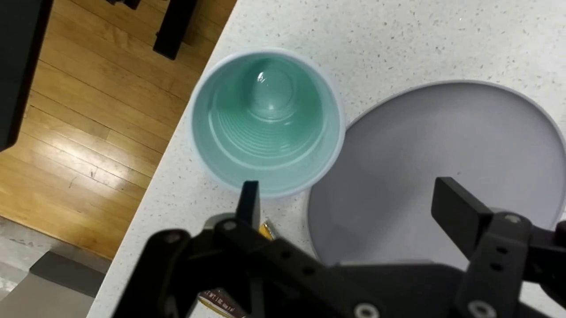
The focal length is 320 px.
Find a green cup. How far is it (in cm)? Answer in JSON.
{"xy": [268, 129], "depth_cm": 28.9}
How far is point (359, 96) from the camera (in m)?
0.30
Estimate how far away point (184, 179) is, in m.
0.33
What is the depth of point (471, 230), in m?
0.13
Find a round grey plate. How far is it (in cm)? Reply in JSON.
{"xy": [462, 130], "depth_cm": 31.2}
